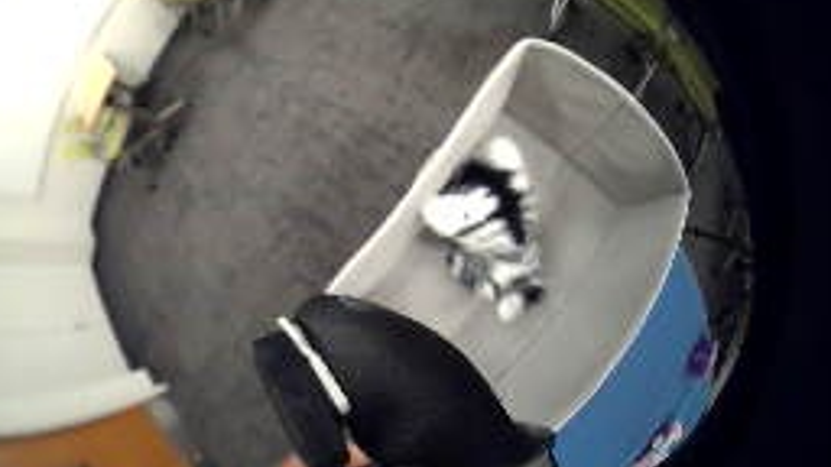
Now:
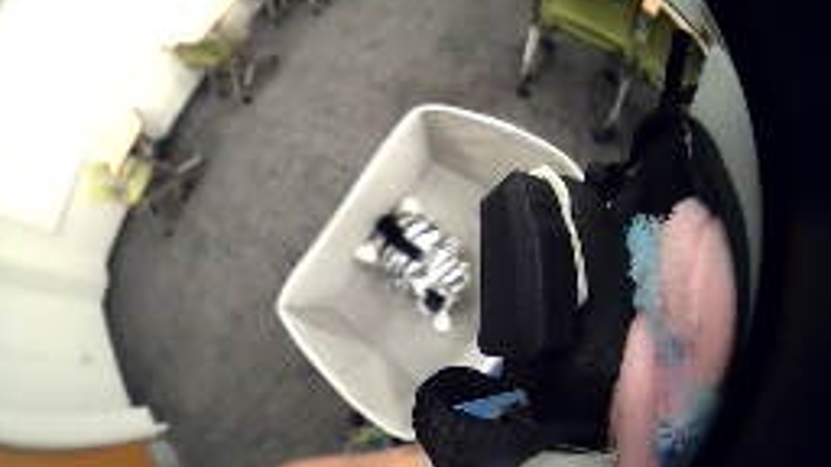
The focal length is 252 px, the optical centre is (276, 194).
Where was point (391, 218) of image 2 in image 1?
moved
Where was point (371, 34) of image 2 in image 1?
out of view
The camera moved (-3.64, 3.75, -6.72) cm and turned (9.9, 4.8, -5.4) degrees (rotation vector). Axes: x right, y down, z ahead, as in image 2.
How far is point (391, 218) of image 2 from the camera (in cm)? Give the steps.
Match in image 1: it moved, so can't triangulate
Depth ≈ 37.1 cm
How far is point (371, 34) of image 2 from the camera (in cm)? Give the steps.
Match in image 1: out of view, so can't triangulate
Depth ≈ 163.0 cm
